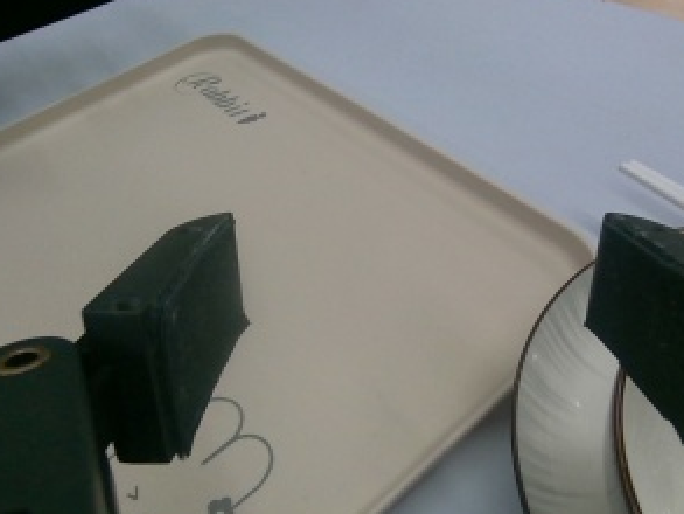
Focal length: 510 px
Between the point at <388, 15> and the plate at <566, 428>, the object deeper in the scene is the point at <388, 15>.
Of the point at <545, 162> and the point at <584, 466>, the camera is closer to the point at <584, 466>.
From the viewpoint of this photo, the point at <155, 353> is 7.5 cm away.
Measured from the camera, the closer of the point at <517, 396> and the point at <484, 26> is the point at <517, 396>.
The range from the camera to the point at <414, 122> is 31.6 cm.
